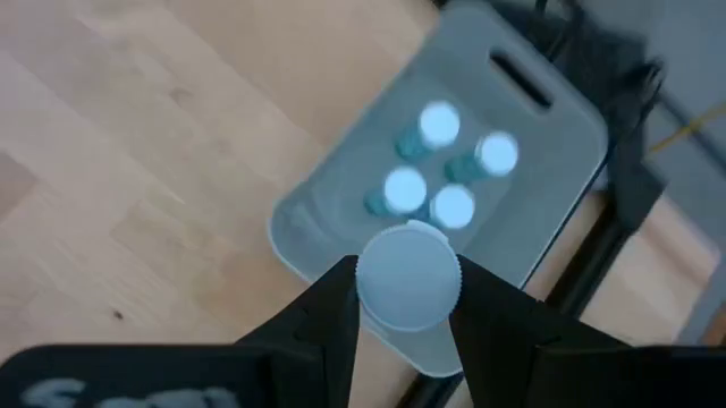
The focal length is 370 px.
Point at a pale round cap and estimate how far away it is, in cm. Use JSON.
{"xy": [406, 268], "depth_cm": 8.9}
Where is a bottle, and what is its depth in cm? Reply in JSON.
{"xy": [429, 135], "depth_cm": 22.7}
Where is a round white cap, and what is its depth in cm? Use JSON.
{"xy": [497, 151], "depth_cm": 23.5}
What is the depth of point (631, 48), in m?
0.709
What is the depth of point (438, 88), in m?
0.299
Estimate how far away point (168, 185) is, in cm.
24.8
